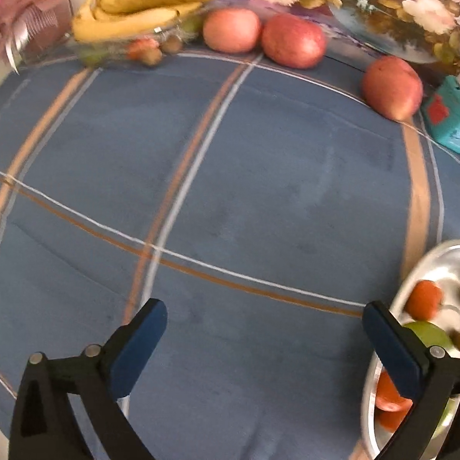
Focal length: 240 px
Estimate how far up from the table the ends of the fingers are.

About 23mm.

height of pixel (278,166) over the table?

About 0mm.

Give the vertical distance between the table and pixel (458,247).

About 28mm.

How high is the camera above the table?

About 157mm.

